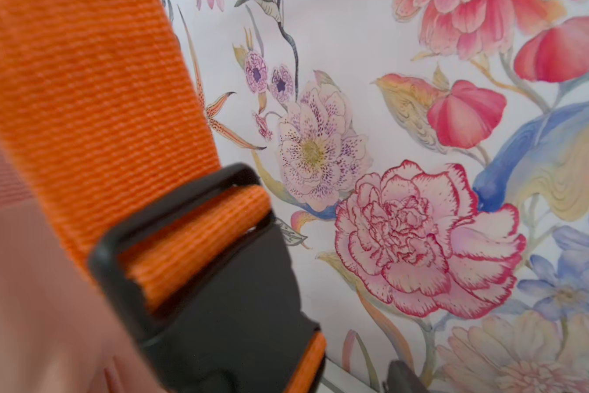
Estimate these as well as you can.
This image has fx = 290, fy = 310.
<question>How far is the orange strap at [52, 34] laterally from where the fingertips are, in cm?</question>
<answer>That's 4.5cm to the left.</answer>
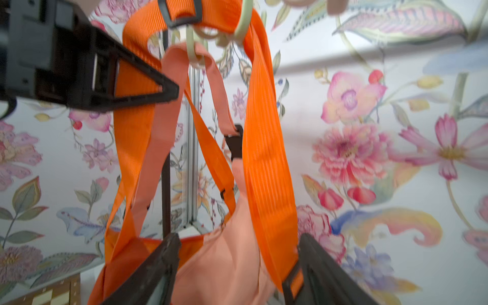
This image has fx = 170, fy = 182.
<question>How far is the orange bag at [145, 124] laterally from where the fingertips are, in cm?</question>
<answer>That's 9.6cm to the left.</answer>
